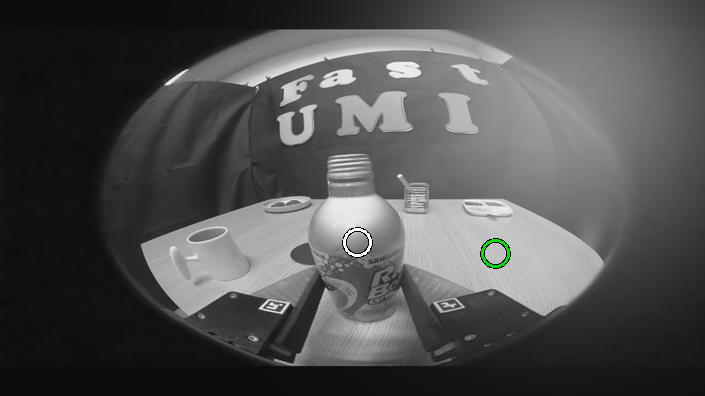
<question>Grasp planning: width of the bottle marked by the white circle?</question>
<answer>approx. 6.0cm</answer>
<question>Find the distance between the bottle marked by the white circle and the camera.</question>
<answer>approx. 9.8cm</answer>
